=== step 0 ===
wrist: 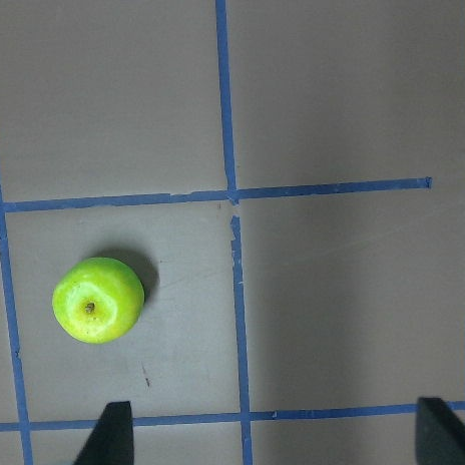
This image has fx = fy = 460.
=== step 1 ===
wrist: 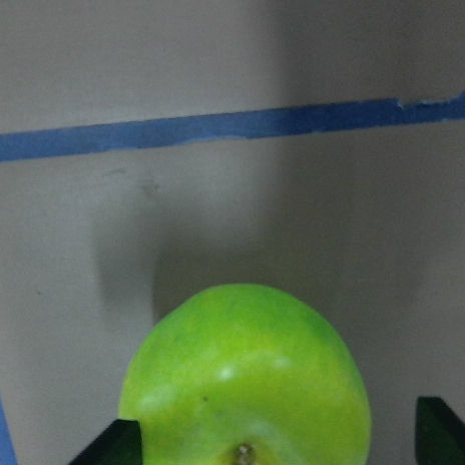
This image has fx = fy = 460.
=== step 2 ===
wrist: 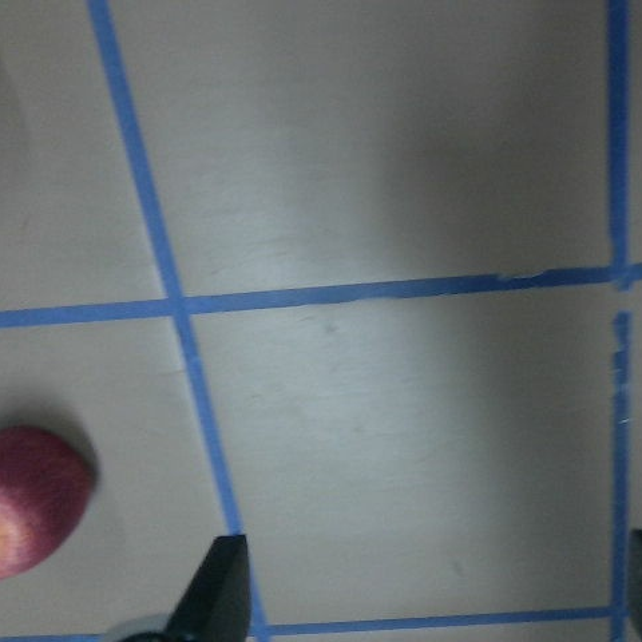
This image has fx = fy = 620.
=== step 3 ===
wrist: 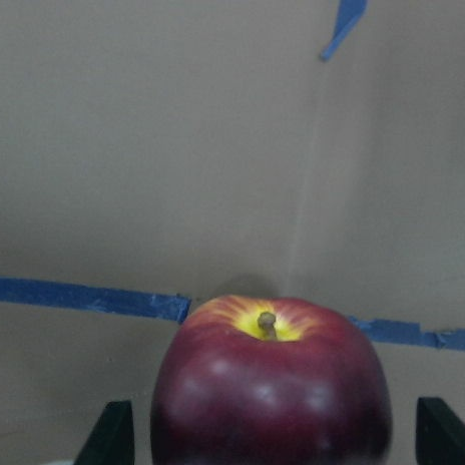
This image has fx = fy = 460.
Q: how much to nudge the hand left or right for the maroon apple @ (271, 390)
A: 0.003 meters to the left
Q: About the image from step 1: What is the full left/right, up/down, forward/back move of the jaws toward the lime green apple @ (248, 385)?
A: 0.009 meters to the left, 0.020 meters up, 0.026 meters back
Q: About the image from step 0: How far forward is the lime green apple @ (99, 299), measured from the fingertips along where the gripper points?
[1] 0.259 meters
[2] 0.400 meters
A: [1] 0.259 meters
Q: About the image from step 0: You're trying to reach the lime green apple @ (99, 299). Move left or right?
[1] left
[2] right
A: [1] left
